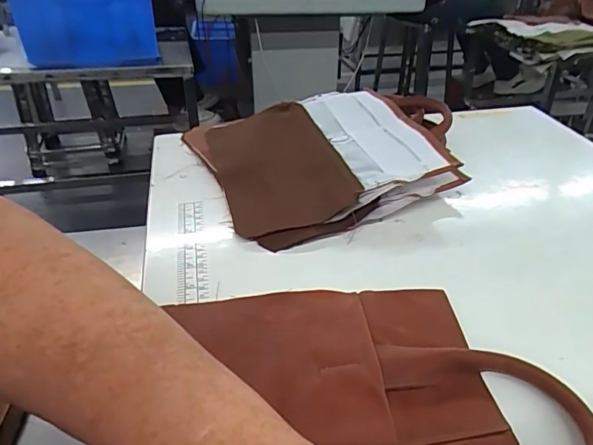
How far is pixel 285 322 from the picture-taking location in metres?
0.33

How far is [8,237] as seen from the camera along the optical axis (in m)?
0.26

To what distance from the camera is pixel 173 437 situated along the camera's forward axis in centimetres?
19.5

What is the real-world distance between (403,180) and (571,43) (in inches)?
59.32

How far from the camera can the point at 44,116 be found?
7.684 ft

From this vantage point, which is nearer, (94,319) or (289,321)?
(94,319)

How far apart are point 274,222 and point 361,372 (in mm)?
174

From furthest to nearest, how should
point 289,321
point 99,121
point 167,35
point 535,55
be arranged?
point 99,121 → point 167,35 → point 535,55 → point 289,321

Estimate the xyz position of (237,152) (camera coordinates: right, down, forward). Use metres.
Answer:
(-0.064, -0.077, 0.532)

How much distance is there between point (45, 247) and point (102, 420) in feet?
0.33

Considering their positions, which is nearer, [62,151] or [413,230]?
[413,230]

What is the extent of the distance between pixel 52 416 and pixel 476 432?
0.720 ft

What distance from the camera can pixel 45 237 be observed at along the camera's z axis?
0.887 ft

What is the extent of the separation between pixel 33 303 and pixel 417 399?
0.700ft

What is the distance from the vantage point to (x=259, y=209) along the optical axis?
0.44 meters

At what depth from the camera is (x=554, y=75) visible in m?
1.60

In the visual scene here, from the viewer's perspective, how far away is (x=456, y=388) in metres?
0.28

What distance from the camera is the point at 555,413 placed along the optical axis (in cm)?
27.0

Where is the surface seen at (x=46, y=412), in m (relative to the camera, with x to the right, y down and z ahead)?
(-0.121, 0.092, 0.239)

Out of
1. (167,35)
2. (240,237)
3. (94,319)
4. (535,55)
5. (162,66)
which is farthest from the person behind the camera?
(167,35)

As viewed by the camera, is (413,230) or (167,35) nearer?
(413,230)

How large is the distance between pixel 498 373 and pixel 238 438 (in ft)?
0.59

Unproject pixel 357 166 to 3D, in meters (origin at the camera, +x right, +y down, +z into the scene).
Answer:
(0.061, -0.055, 0.475)
